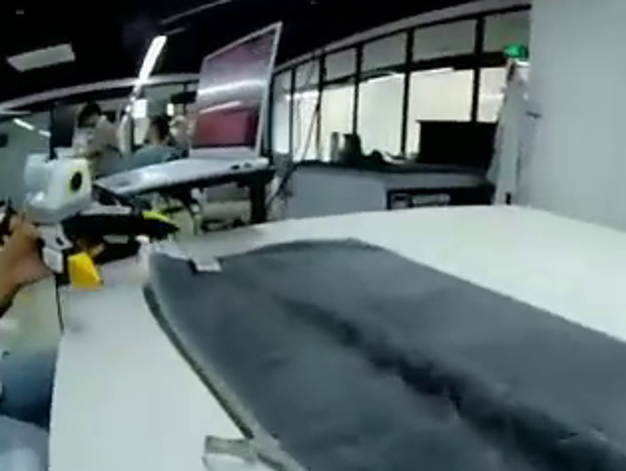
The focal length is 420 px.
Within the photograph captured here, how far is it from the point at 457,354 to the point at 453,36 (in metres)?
4.541

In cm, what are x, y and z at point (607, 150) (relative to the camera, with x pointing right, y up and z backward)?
(182.4, 65.3, -222.2)

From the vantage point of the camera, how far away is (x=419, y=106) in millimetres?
4562

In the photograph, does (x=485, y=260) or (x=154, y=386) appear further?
(x=485, y=260)

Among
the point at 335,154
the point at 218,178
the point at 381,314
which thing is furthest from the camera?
the point at 335,154

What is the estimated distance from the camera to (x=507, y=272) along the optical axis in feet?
1.712

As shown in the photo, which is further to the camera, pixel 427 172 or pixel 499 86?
pixel 499 86

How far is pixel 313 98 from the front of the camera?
6332 millimetres

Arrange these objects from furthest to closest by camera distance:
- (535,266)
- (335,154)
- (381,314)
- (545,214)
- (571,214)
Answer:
(335,154) → (571,214) → (545,214) → (535,266) → (381,314)

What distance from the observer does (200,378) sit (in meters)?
0.295

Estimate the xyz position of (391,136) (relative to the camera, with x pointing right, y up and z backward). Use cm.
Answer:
(90.5, 122.3, -501.6)

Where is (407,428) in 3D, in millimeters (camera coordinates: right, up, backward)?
(52, -109, -218)

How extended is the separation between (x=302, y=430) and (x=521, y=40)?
13.567 ft

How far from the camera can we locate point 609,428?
19.0cm

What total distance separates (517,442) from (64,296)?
0.558 meters

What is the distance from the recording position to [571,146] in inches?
95.20

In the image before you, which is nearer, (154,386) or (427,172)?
(154,386)

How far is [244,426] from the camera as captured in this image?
232 mm

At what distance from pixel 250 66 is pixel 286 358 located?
0.595 m

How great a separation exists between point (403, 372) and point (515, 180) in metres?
2.621

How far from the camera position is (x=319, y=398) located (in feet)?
0.838

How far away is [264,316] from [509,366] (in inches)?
8.80

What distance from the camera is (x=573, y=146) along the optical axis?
7.906ft
